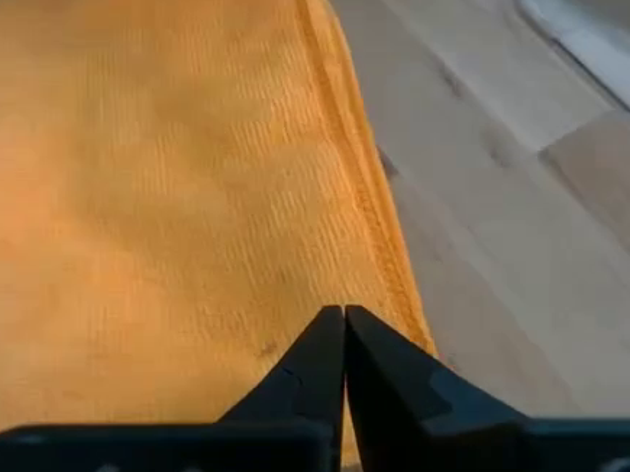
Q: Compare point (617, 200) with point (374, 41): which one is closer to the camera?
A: point (617, 200)
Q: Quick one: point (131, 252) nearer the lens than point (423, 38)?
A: yep
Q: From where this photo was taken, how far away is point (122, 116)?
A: around 16.1 cm
